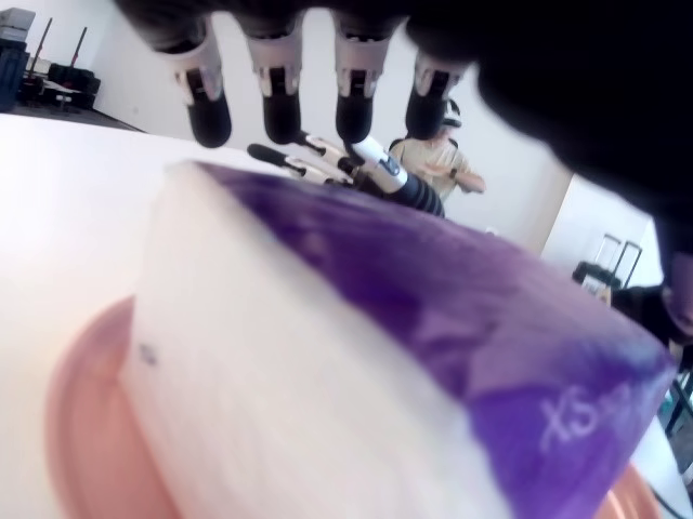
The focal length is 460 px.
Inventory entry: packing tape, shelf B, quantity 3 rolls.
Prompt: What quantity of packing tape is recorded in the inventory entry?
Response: The inventory entry records 3 rolls of packing tape.

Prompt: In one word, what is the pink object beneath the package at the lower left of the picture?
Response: Plate

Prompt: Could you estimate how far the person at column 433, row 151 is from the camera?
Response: It's roughly 2.79 m from the lens.

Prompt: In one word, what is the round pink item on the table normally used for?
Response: Serving

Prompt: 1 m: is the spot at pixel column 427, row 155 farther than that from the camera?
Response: yes

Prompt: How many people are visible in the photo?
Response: There is one person visible in the photo.

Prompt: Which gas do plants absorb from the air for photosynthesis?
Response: Plants absorb carbon dioxide from the air for photosynthesis.

